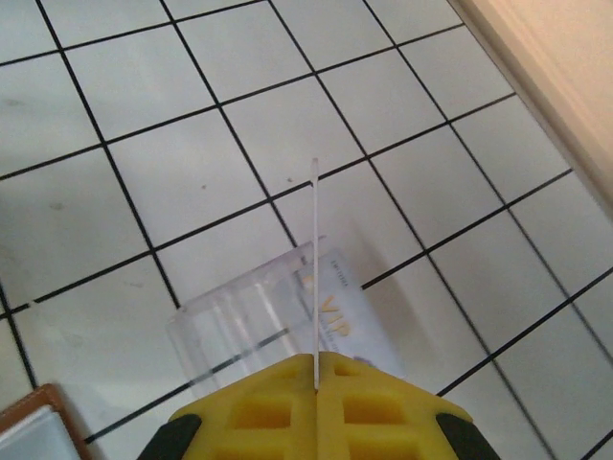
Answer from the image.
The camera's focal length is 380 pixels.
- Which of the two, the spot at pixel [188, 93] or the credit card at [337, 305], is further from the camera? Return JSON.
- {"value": "spot at pixel [188, 93]"}
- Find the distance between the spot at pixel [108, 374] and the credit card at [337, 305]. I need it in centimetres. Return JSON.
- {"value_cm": 16.2}
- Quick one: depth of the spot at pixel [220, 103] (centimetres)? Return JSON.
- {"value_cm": 33.6}
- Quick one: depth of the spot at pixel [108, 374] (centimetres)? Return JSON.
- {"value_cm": 25.4}
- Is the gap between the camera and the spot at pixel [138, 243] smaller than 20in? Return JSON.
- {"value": true}
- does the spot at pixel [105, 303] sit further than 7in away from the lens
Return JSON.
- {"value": true}
